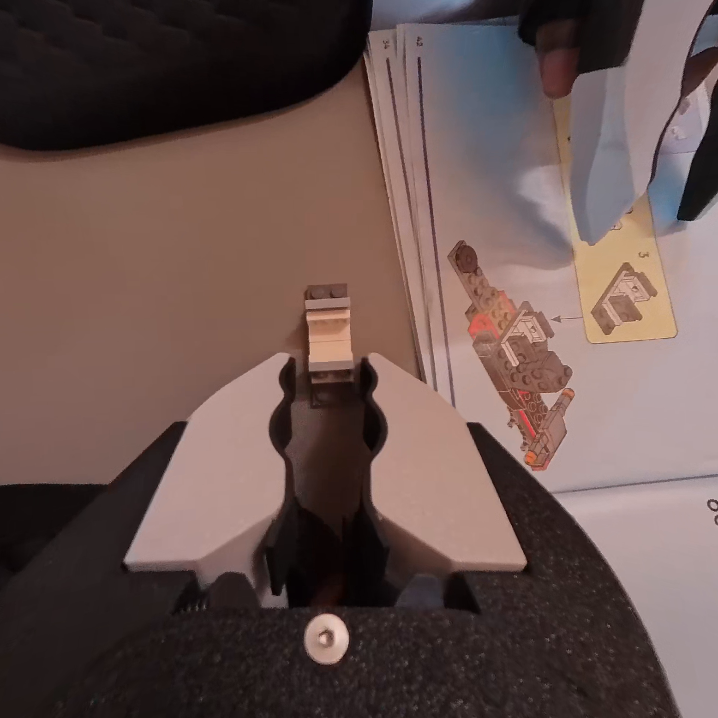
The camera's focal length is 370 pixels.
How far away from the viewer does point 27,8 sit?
About 14.4 centimeters.
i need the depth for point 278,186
About 15.9 centimeters.
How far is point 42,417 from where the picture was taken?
About 13.7 centimeters.
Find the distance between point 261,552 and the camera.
About 6.6 centimeters.
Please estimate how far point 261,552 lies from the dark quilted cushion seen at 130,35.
About 19.2 centimeters.
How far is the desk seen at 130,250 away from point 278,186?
About 6.7 centimeters.
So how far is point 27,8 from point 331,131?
About 12.4 centimeters.
